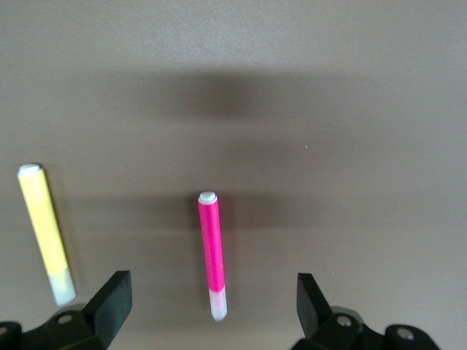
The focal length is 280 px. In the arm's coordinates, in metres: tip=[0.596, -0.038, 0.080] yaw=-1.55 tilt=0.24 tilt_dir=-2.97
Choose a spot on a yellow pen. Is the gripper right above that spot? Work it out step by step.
Yellow pen: pixel (31, 175)
Going straight down, the gripper lands at: (217, 216)
Offset right in the image ≈ -0.143 m
Offset up in the image ≈ 0.041 m
Image right, in the arm's axes = (cos(yaw), sin(yaw)) = (cos(-1.55), sin(-1.55)) = (0.021, -1.000)
Image up, in the arm's axes = (-sin(yaw), cos(yaw)) = (1.000, 0.021)
Move = offset right * image right + offset up * image up = -0.143 * (0.021, -1.000) + 0.041 * (1.000, 0.021) = (0.038, 0.144) m
Goal = tip + move = (0.596, -0.038) + (0.038, 0.144) = (0.634, 0.106) m
Distance to move = sqrt(0.038^2 + 0.144^2) = 0.149 m
Lined up (within 0.02 m)? 0.149 >= 0.02, so no
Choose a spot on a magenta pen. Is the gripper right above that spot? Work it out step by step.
Magenta pen: pixel (208, 204)
Going straight down, the gripper lands at: (217, 216)
Offset right in the image ≈ -0.008 m
Offset up in the image ≈ 0.013 m
Image right, in the arm's axes = (cos(yaw), sin(yaw)) = (cos(-1.55), sin(-1.55)) = (0.021, -1.000)
Image up, in the arm's axes = (-sin(yaw), cos(yaw)) = (1.000, 0.021)
Move = offset right * image right + offset up * image up = -0.008 * (0.021, -1.000) + 0.013 * (1.000, 0.021) = (0.013, 0.008) m
Goal = tip + move = (0.596, -0.038) + (0.013, 0.008) = (0.609, -0.030) m
Distance to move = sqrt(0.013^2 + 0.008^2) = 0.015 m
Lined up (within 0.02 m)? 0.015 < 0.02, so yes
